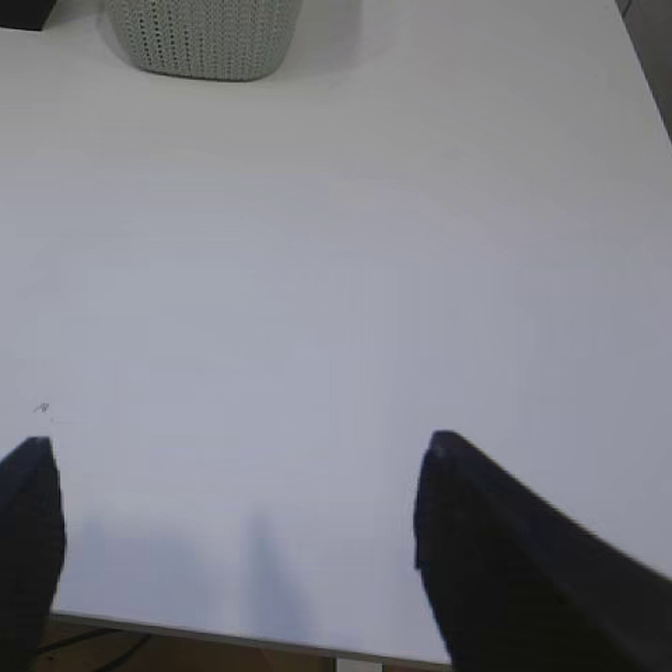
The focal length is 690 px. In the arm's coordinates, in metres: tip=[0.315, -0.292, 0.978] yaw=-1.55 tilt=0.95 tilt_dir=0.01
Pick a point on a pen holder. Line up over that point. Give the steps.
Pen holder: pixel (228, 41)
Going straight down, the gripper lands at: (219, 606)
Gap right in the image ≈ 0.006 m
Gap up in the image ≈ 0.373 m
Image right, in the arm's axes = (cos(yaw), sin(yaw)) = (cos(-1.55), sin(-1.55)) = (0.021, -1.000)
Image up, in the arm's axes = (-sin(yaw), cos(yaw)) = (1.000, 0.021)
Move = gap right · image right + gap up · image up = 0.006 · (0.021, -1.000) + 0.373 · (1.000, 0.021) = (0.373, 0.002) m
New position = tip + move = (0.315, -0.292) + (0.373, 0.002) = (0.688, -0.290) m
Length of the move = √(0.373² + 0.002²) = 0.373 m
Lined up to begin with (within 0.02 m)? 0.373 ≥ 0.02, so no
